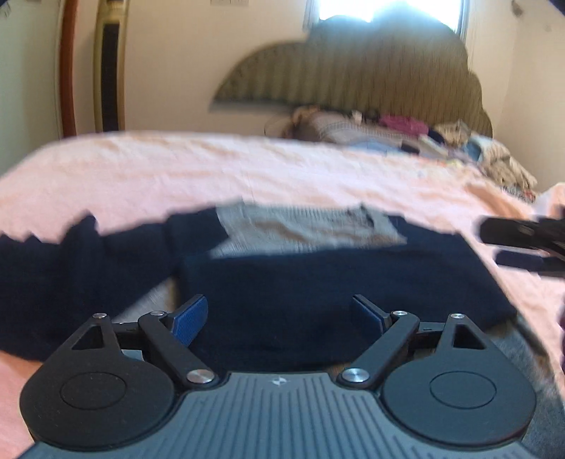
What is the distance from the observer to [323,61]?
1037mm

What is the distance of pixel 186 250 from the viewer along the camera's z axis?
0.215 metres

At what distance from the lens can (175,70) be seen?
93.3cm

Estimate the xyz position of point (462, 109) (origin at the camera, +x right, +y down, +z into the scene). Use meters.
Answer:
(1.243, -0.847, 1.319)

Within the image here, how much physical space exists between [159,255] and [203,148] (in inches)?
11.27

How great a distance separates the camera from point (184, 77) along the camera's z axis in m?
0.966

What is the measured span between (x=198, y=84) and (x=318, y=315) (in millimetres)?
1167

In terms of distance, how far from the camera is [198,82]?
994 millimetres

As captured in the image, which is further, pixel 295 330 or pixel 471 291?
pixel 471 291

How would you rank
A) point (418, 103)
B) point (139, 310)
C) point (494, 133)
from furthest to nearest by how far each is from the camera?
point (494, 133)
point (418, 103)
point (139, 310)

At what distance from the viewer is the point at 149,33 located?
0.790 metres

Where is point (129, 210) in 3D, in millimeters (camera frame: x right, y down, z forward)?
(-164, -26, 256)

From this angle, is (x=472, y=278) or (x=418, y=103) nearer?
(x=472, y=278)

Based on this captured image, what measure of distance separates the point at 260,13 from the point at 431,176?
1021 millimetres

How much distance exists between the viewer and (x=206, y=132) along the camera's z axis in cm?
114.6

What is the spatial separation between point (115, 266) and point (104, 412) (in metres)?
0.171

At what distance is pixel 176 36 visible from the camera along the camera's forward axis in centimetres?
83.8
